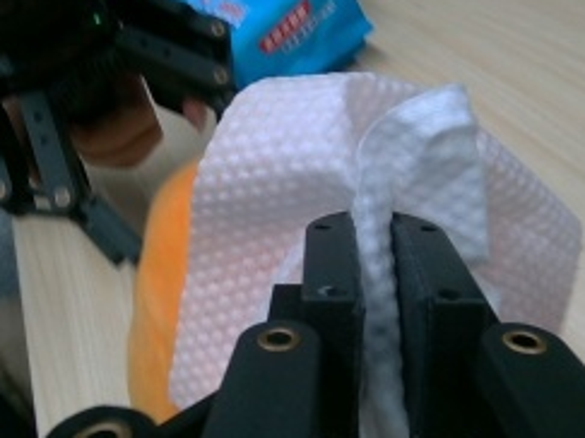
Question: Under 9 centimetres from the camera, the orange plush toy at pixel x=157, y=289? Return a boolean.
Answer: False

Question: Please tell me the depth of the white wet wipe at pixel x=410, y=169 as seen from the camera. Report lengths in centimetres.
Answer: 11.1

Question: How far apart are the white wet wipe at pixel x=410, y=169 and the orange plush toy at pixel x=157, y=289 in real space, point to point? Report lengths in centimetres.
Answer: 8.2

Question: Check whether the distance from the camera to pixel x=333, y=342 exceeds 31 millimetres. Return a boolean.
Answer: True

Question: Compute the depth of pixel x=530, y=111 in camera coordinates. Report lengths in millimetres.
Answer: 309

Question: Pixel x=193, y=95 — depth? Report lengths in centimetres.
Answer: 21.5

